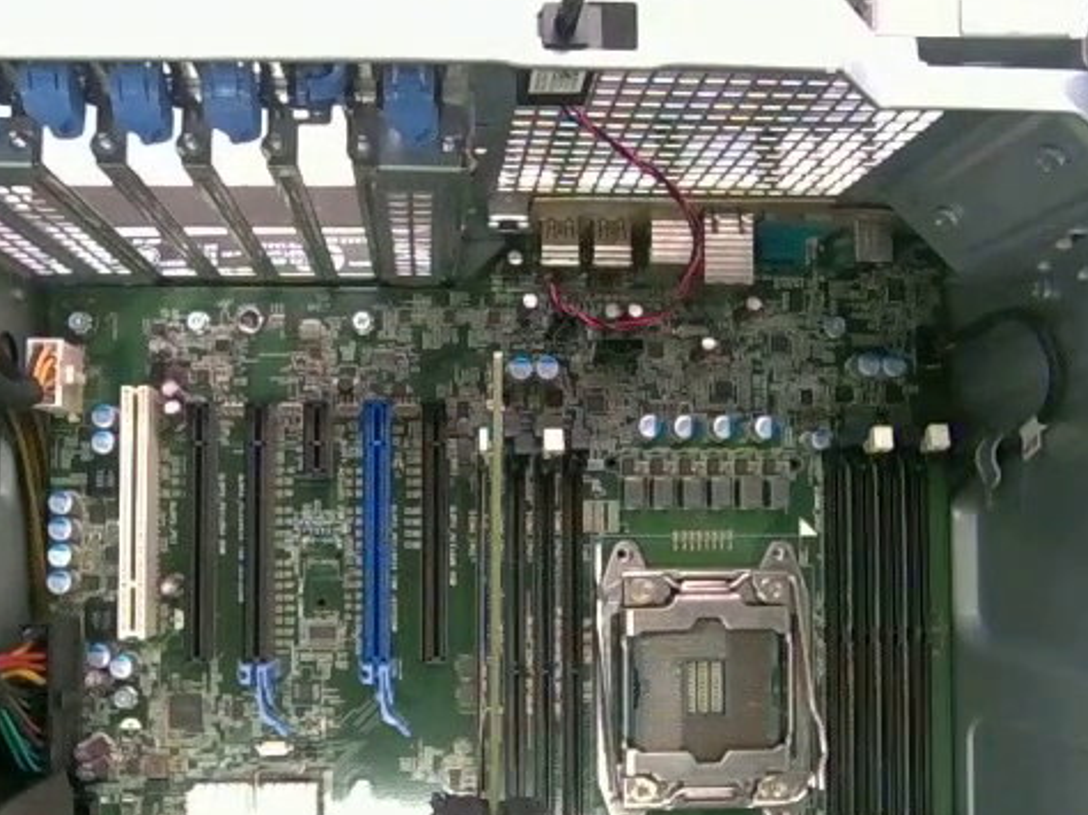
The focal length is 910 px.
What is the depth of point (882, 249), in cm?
30.6
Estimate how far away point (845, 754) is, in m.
0.320
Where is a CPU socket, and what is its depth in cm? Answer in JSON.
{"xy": [708, 694], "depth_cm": 31.9}
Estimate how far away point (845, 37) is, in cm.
17.8
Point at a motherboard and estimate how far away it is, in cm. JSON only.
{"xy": [400, 547], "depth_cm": 32.1}
